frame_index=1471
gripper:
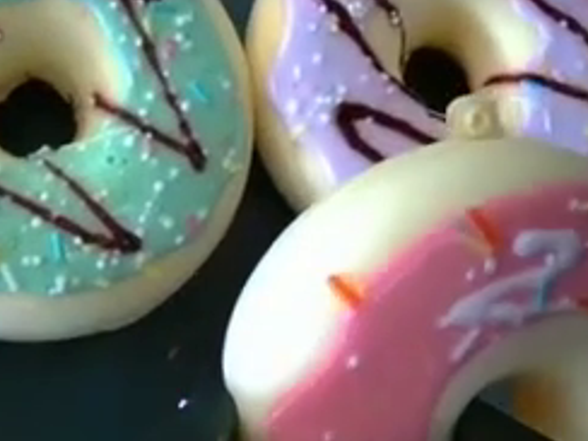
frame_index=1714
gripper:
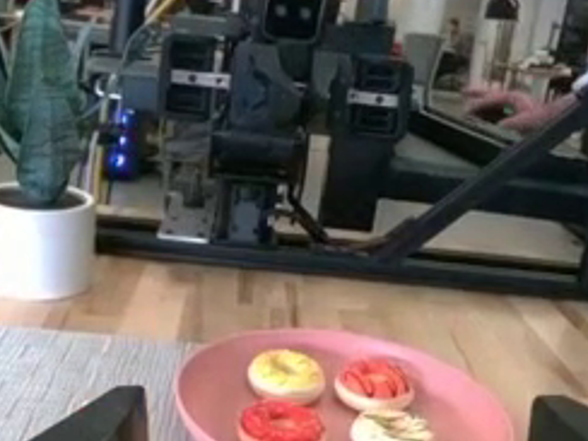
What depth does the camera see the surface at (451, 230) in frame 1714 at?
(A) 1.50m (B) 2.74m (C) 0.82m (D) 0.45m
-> (C) 0.82m
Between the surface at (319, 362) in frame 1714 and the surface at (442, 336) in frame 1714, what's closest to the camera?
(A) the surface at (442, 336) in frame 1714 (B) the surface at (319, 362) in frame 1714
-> (B) the surface at (319, 362) in frame 1714
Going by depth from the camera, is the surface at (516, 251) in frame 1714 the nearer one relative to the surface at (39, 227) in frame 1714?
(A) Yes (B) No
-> (B) No
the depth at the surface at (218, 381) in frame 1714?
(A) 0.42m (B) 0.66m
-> (A) 0.42m
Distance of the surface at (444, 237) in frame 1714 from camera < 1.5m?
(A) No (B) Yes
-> (B) Yes
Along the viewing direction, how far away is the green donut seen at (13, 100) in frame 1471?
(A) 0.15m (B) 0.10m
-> (A) 0.15m
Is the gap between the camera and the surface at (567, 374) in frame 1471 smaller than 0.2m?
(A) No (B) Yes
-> (B) Yes
